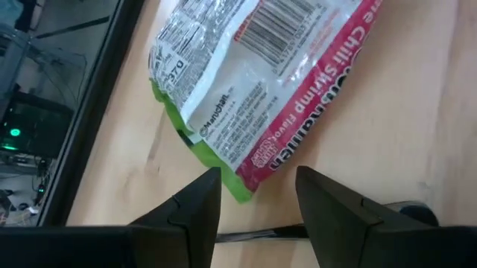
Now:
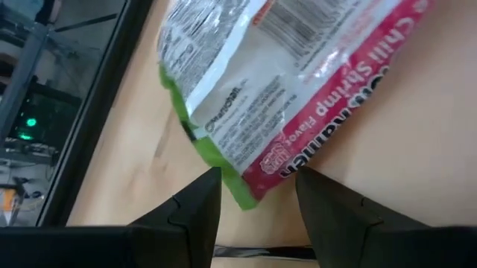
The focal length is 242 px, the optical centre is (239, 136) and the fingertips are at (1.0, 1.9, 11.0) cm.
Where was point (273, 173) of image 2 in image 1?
[263, 166]
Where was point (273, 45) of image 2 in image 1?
[253, 56]
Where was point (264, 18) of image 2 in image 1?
[244, 35]
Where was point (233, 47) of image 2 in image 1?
[219, 60]
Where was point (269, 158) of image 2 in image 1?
[259, 154]
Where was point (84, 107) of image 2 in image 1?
[79, 115]
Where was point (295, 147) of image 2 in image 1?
[280, 141]
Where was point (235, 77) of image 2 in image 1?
[223, 85]
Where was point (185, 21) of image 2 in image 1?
[173, 39]
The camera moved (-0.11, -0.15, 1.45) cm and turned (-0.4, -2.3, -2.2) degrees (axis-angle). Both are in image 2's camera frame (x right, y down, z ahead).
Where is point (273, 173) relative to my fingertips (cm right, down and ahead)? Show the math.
Match in image 1: (263, 166)
Lens distortion: small
With the camera's turn undone = (263, 166) rotated by (0.4, 2.3, 2.2) degrees = (272, 166)
Disparity in y = 166 − 173 = -7 px, too small to triangulate
Estimated depth ≈ 9.8 cm
Right of the camera = (x − centre x) × depth ÷ focal length = (273 − 239) × 9.8 ÷ 242 = 1.4 cm
Down from the camera = (y − centre y) × depth ÷ focal length = (173 − 136) × 9.8 ÷ 242 = 1.5 cm
From the fingertips = (right, down, depth) − fingertips = (1.4, 1.5, 9.8) − (1.0, 1.9, 11.0) = (0.4, -0.4, -1.2) cm
Would closing now pinch that exact spot? yes
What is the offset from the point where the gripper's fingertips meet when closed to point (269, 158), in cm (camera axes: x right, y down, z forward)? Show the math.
Match in image 1: (259, 154)
Lens distortion: small
With the camera's turn undone = (259, 154) rotated by (0.4, 2.3, 2.2) degrees = (268, 153)
Disparity in y = 153 − 158 = -5 px, too small to triangulate
Estimated depth ≈ 9.8 cm
Right of the camera = (x − centre x) × depth ÷ focal length = (269 − 239) × 9.8 ÷ 242 = 1.2 cm
Down from the camera = (y − centre y) × depth ÷ focal length = (158 − 136) × 9.8 ÷ 242 = 0.9 cm
From the fingertips = (right, down, depth) − fingertips = (1.2, 0.9, 9.8) − (1.0, 1.9, 11.0) = (0.2, -1.0, -1.2) cm
Would closing now pinch that exact spot? maybe
